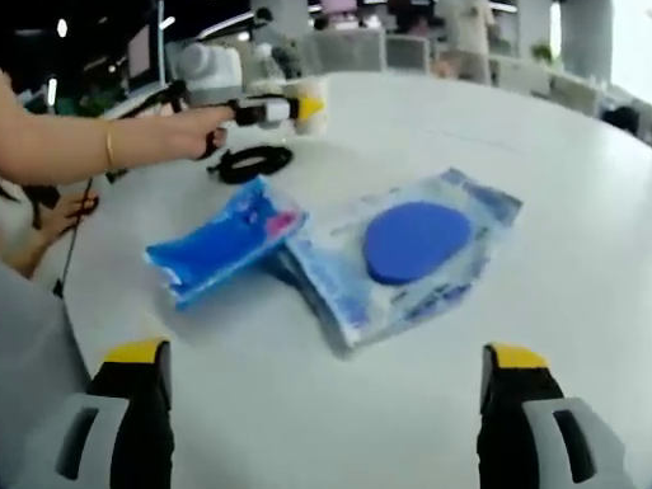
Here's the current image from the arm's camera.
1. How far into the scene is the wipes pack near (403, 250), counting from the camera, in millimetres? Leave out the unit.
212
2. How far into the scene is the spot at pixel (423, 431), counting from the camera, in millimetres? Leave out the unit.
122
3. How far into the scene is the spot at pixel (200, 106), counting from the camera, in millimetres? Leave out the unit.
248
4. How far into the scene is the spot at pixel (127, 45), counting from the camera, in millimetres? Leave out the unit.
509
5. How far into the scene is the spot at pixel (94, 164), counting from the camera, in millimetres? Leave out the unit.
185
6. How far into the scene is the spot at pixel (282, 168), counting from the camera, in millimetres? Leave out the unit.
362
